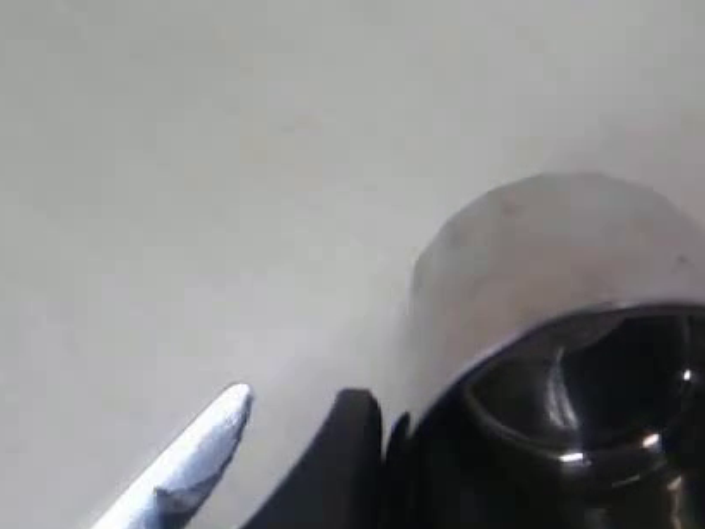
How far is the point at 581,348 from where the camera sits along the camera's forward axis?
17.6 centimetres

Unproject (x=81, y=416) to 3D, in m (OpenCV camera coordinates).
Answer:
(-0.066, 0.037, 0.213)

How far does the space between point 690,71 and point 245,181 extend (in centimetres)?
12.2

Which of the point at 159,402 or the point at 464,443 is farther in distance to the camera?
the point at 159,402

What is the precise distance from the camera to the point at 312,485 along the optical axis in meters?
0.089

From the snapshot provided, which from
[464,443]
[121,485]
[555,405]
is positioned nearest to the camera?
[464,443]

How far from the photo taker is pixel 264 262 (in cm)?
21.8

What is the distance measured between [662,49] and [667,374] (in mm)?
101

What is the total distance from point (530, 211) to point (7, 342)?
134 mm

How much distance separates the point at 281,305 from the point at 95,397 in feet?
0.166

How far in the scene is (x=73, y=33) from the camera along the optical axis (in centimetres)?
23.0

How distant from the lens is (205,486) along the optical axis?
210mm

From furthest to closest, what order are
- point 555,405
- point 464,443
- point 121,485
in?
point 121,485
point 555,405
point 464,443

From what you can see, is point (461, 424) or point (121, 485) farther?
point (121, 485)

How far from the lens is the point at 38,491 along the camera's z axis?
211 millimetres

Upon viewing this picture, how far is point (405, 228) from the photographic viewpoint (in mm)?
219

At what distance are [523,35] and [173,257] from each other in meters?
0.110

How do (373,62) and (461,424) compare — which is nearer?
(461,424)

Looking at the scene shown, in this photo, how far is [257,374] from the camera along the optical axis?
0.214 m

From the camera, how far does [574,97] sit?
224mm

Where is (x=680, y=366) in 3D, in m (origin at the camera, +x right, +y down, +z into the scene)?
(0.064, 0.020, 0.166)

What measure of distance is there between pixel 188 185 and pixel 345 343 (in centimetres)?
5.8

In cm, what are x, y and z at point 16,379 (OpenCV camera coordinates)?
(-8.3, 2.8, 21.5)
